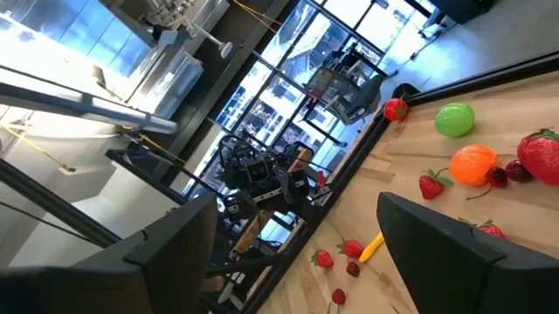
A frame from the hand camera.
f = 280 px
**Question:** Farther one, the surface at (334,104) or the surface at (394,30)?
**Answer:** It's the surface at (394,30).

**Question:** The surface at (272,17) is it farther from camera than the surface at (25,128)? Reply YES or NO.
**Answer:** YES.

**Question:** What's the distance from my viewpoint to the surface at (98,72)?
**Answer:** Looks like 303 centimetres.

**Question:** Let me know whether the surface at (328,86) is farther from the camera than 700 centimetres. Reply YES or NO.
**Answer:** NO.

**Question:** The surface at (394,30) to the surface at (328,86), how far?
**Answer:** Around 165 centimetres.

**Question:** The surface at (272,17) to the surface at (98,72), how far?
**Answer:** Approximately 222 centimetres.

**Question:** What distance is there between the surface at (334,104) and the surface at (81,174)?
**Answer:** About 313 centimetres.

